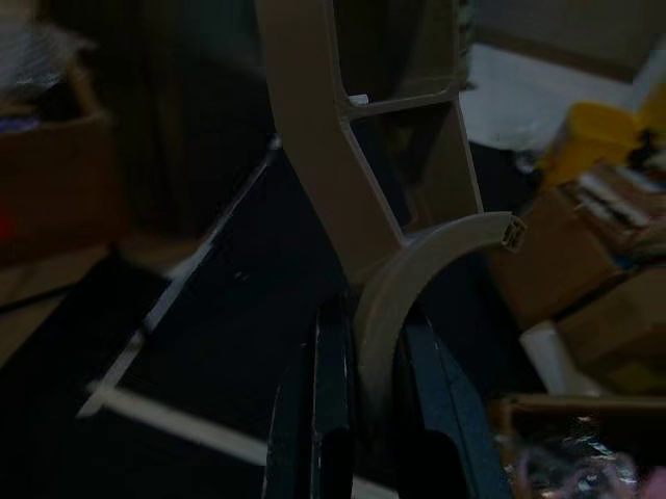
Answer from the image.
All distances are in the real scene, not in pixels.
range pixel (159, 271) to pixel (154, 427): 35.5 centimetres
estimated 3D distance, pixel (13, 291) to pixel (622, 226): 123.4 centimetres
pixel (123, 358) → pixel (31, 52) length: 56.6 centimetres
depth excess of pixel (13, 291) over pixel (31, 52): 40.8 centimetres
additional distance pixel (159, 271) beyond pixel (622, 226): 18.6 centimetres
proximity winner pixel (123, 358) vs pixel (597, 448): Pixel (597, 448)
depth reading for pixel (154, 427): 75.2 centimetres
